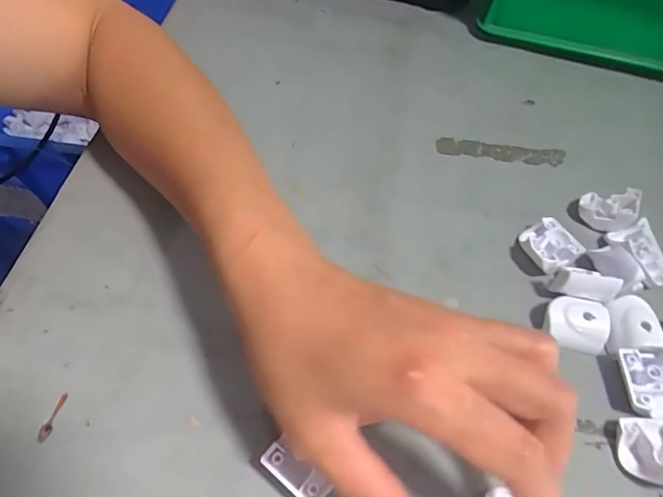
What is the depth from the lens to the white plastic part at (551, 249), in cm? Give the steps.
Edge pixels: (534, 224), (571, 264)
Real size across the line of sight ~ 3.3 cm
Apparent size = sqrt((571 - 534)**2 + (264 - 224)**2) = 54 px
Focal length ~ 440 px
Depth = focal length * real size / apparent size = 440 * 3.3 / 54 = 26.9 cm
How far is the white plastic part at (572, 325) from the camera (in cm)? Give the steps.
Edge pixels: (544, 317), (610, 333)
Real size across the line of sight ~ 3.7 cm
Apparent size = sqrt((610 - 544)**2 + (333 - 317)**2) = 68 px
Depth = focal length * real size / apparent size = 440 * 3.7 / 68 = 23.9 cm
